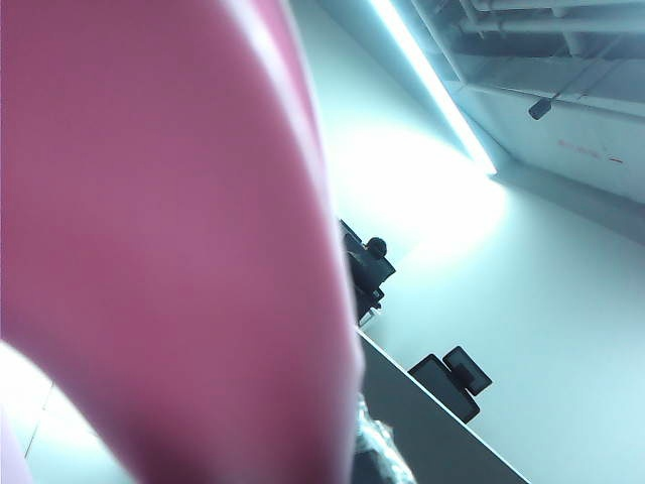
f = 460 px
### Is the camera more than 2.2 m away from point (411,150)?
yep

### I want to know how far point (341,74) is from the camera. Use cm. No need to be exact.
440 cm

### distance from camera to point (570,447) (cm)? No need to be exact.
285 cm

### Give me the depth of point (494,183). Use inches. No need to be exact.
184 in

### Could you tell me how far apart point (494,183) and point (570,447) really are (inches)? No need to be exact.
103 in

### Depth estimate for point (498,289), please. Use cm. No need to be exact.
384 cm

